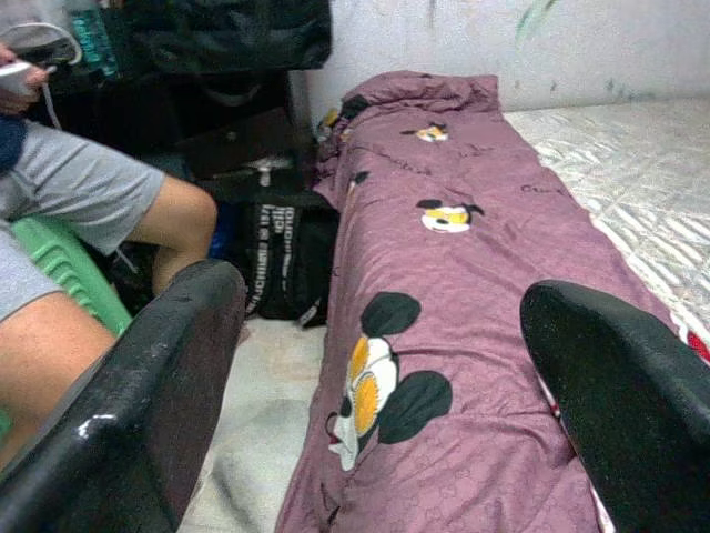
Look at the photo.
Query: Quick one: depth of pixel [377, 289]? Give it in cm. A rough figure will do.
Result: 68cm.
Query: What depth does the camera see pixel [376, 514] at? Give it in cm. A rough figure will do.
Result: 42cm.
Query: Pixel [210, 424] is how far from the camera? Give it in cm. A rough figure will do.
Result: 8cm.
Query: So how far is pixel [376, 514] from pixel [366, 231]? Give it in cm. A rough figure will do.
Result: 51cm.
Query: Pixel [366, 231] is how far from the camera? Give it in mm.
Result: 832mm.
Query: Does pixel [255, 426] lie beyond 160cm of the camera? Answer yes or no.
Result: No.
